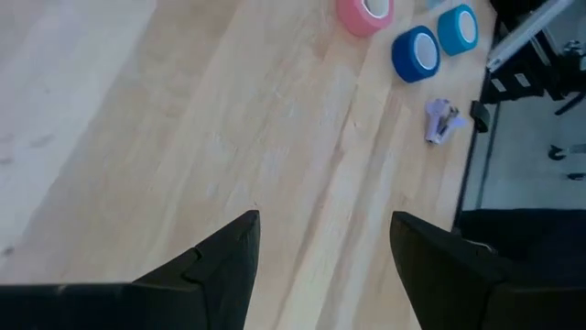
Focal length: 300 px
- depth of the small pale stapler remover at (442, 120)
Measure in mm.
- 379 millimetres
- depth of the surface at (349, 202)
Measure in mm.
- 304 millimetres
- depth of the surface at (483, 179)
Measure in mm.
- 2211 millimetres
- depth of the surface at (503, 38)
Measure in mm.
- 494 millimetres
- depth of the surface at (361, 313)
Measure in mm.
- 309 millimetres
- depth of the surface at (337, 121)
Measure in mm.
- 298 millimetres
